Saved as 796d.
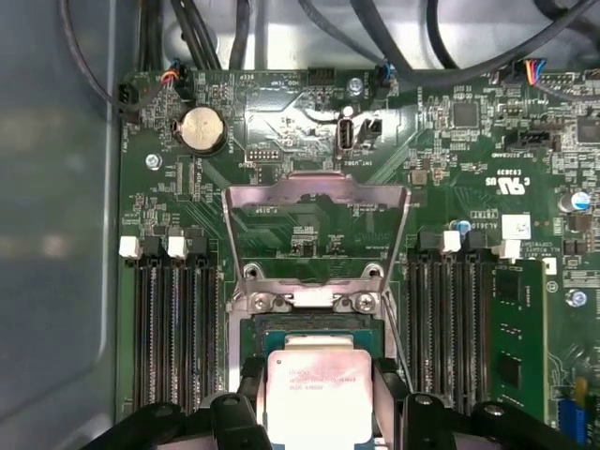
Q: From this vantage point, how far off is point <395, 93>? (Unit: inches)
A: Roughly 6.9 in.
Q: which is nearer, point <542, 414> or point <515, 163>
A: Point <542, 414>.
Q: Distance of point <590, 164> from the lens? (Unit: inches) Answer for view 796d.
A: Roughly 6.7 in.
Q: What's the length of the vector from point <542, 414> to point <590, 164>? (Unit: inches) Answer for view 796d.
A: Roughly 4.5 in.
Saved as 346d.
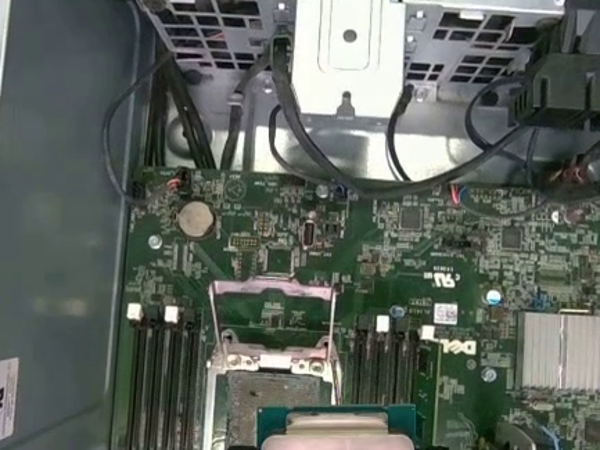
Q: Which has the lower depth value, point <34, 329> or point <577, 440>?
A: Point <34, 329>.
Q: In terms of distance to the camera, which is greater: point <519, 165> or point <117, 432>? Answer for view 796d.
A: Point <519, 165>.
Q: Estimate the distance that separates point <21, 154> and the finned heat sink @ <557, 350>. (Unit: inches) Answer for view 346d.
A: Roughly 10.8 in.
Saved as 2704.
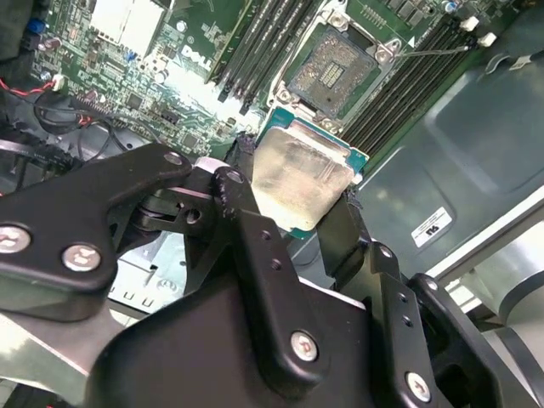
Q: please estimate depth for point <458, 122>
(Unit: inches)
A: Roughly 10.3 in.
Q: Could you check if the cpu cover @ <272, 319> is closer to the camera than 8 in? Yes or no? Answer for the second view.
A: No.
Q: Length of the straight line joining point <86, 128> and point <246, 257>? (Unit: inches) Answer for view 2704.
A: Roughly 11.7 in.
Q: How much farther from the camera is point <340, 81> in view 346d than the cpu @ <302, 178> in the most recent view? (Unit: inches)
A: 3.9 in.
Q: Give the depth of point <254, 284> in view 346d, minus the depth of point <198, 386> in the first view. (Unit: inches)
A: 5.7 in.
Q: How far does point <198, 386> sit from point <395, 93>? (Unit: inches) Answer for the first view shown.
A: Roughly 6.4 in.
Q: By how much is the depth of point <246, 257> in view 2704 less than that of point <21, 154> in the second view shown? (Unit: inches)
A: 4.7 in.
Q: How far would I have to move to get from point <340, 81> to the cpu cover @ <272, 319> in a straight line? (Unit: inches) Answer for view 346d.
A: Roughly 5.4 in.
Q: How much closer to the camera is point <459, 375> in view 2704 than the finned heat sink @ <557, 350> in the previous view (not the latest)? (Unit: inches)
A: 8.0 in.
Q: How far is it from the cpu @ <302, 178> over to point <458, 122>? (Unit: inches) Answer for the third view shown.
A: Roughly 7.4 in.
